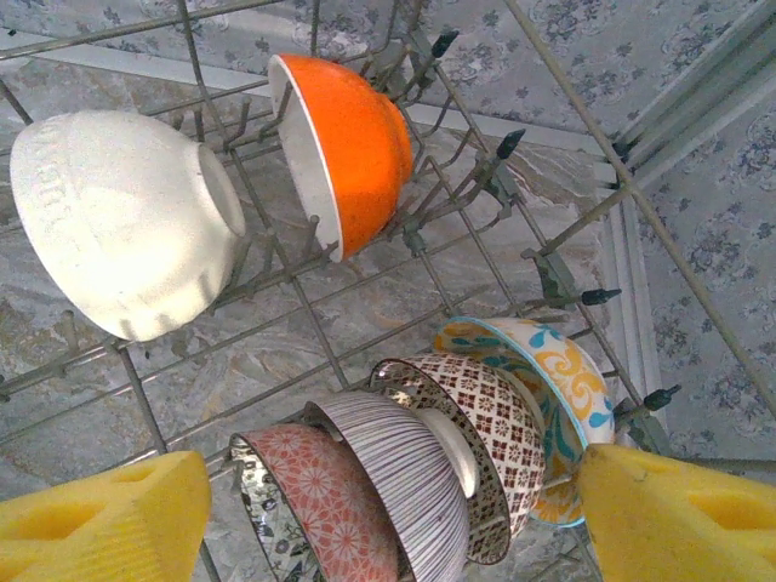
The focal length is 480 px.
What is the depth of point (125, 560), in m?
0.067
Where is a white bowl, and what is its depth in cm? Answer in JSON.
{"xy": [121, 218], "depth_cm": 19.0}
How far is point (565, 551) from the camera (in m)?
0.326
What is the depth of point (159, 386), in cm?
30.6
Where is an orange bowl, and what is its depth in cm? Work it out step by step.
Position in the image: (358, 146)
Endpoints: (316, 58), (378, 231)
Size in the image = sqrt((378 - 316)**2 + (231 - 58)**2) = 184 px
Real size ~ 9.2 cm
Distance from the camera = focal length * real size / size in the image = 480 * 9.2 / 184 = 24.0 cm
